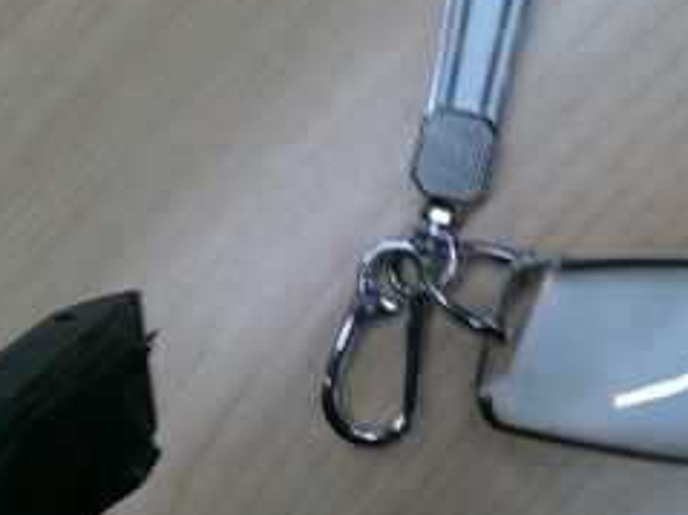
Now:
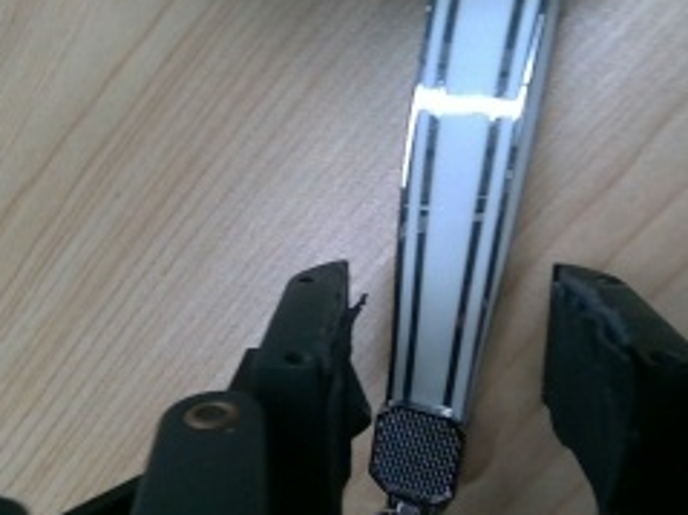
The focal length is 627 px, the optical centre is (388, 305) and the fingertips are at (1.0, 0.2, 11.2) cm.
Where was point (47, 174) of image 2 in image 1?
out of view
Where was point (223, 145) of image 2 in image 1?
out of view
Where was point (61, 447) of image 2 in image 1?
[96, 196]
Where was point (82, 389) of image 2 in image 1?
[127, 134]
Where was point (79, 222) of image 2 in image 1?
out of view
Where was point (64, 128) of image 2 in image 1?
out of view
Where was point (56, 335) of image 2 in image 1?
[101, 86]
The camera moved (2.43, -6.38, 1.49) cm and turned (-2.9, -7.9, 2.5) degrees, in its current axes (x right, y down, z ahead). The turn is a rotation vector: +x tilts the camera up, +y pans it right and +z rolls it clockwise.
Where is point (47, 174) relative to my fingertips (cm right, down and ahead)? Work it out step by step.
Same point in image 1: out of view, so can't triangulate
Depth ≈ 13.4 cm
Right of the camera = (x - centre x) × depth / focal length = (47 - 388) × 13.4 / 627 = -7.3 cm
Down from the camera = (y - centre y) × depth / focal length = (174 - 305) × 13.4 / 627 = -2.8 cm
From the fingertips = (right, down, depth) - fingertips = (-7.3, -2.8, 13.4) - (1.0, 0.2, 11.2) = (-8.3, -3.0, 2.2) cm
Between the fingers? no
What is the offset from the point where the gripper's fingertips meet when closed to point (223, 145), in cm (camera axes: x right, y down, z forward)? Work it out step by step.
Same point in image 1: out of view, so can't triangulate
Depth ≈ 12.1 cm
Right of the camera = (x - centre x) × depth / focal length = (223 - 388) × 12.1 / 627 = -3.2 cm
Down from the camera = (y - centre y) × depth / focal length = (145 - 305) × 12.1 / 627 = -3.1 cm
From the fingertips = (right, down, depth) - fingertips = (-3.2, -3.1, 12.1) - (1.0, 0.2, 11.2) = (-4.2, -3.3, 0.9) cm
Between the fingers? no
